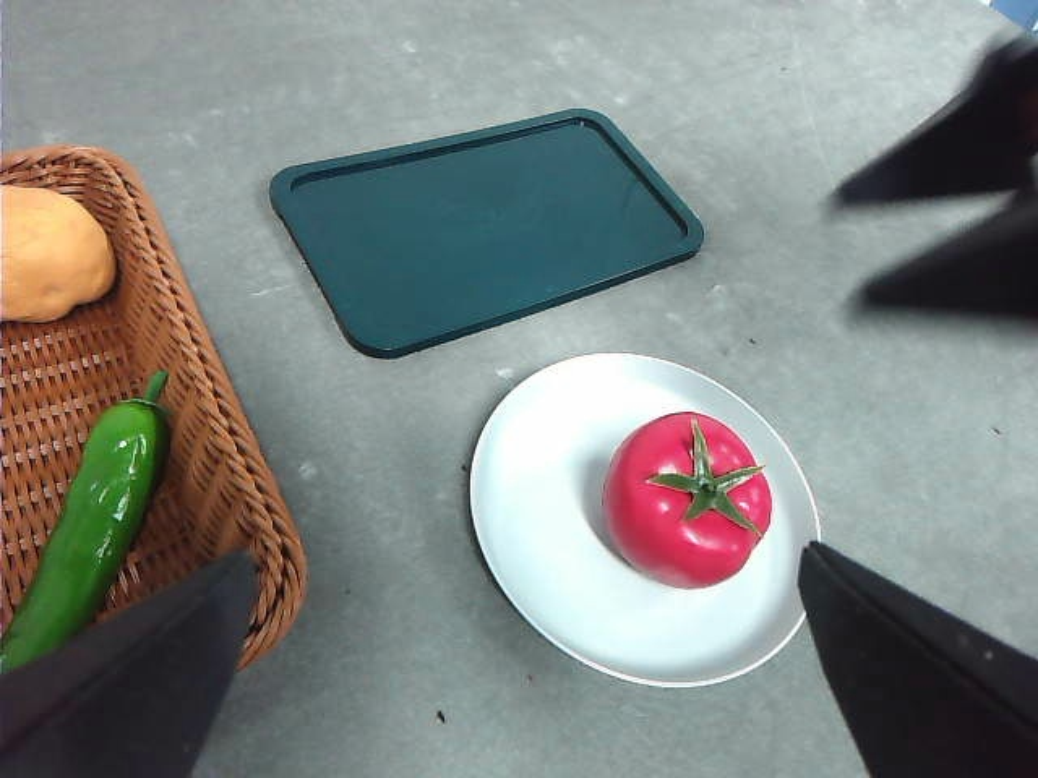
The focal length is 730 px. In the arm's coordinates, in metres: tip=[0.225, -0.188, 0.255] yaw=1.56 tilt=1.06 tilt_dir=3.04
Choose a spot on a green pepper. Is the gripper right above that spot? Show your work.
Green pepper: pixel (90, 519)
Spot straight below the gripper: below the picture
Offset right in the picture ≈ -0.155 m
Offset up in the picture ≈ 0.098 m
Picture right, in the arm's axes = (cos(yaw), sin(yaw)) = (cos(1.56), sin(1.56)) = (0.011, 1.000)
Picture up, in the arm's axes = (-sin(yaw), cos(yaw)) = (-1.000, 0.011)
Move = offset right × picture right + offset up × picture up = -0.155 × (0.011, 1.000) + 0.098 × (-1.000, 0.011) = (-0.100, -0.154) m
New position = tip + move = (0.225, -0.188) + (-0.100, -0.154) = (0.125, -0.342) m
Length of the move = √((-0.100)² + (-0.154)²) = 0.184 m
Lined up (within 0.02 m)? 0.184 ≥ 0.02, so no
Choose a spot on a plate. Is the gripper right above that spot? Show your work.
Plate: pixel (544, 487)
Spot straight below the gripper: below the picture
Offset right in the picture ≈ 0.040 m
Offset up in the picture ≈ 0.154 m
Picture right, in the arm's axes = (cos(yaw), sin(yaw)) = (cos(1.56), sin(1.56)) = (0.011, 1.000)
Picture up, in the arm's axes = (-sin(yaw), cos(yaw)) = (-1.000, 0.011)
Move = offset right × picture right + offset up × picture up = 0.040 × (0.011, 1.000) + 0.154 × (-1.000, 0.011) = (-0.154, 0.042) m
New position = tip + move = (0.225, -0.188) + (-0.154, 0.042) = (0.071, -0.146) m
Length of the move = √((-0.154)² + 0.042²) = 0.160 m
Lined up (within 0.02 m)? 0.160 ≥ 0.02, so no
